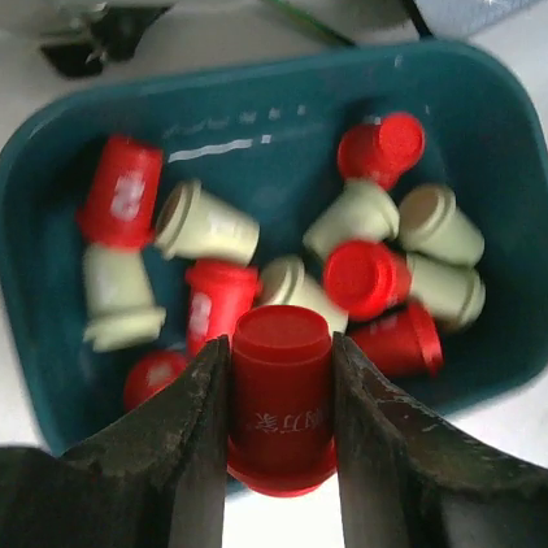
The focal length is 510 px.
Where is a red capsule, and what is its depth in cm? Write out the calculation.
Position in the image: (281, 388)
Edge pixels: (281, 305), (281, 496)
Size in the image = 496 - 305 = 191 px
Real size: about 5.0 cm
Distance = focal length * real size / size in the image = 510 * 5.0 / 191 = 13.4 cm
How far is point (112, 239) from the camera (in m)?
0.22
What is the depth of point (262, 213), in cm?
26.8
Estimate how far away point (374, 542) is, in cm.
8.3
